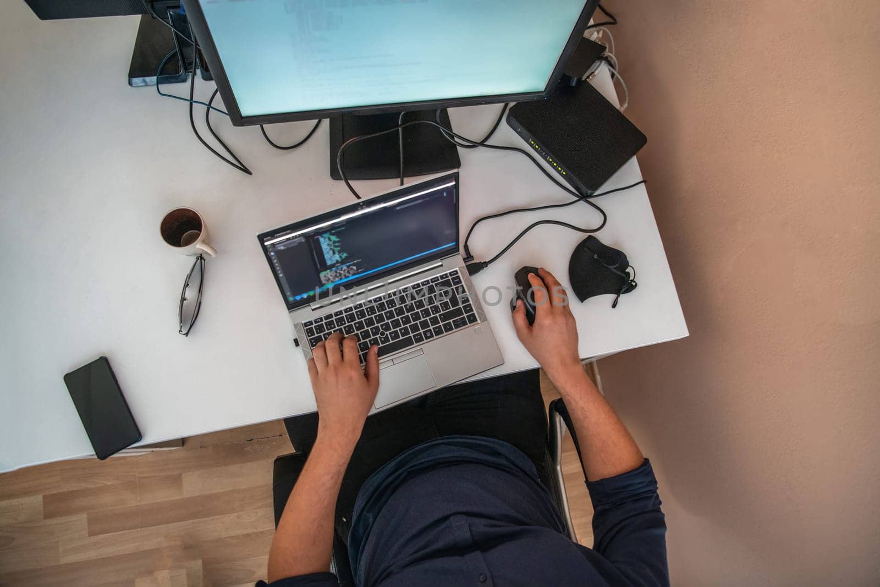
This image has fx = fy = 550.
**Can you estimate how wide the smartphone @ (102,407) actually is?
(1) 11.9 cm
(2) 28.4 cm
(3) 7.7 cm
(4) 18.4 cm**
(3)

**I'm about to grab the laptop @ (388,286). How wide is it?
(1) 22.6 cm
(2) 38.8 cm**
(2)

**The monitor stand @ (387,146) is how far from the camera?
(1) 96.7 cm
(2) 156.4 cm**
(1)

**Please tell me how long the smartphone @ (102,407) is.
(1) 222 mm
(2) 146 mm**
(2)

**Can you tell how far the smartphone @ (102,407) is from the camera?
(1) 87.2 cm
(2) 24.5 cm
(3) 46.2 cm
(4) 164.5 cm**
(1)

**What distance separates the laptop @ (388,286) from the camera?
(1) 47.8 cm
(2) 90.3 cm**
(2)

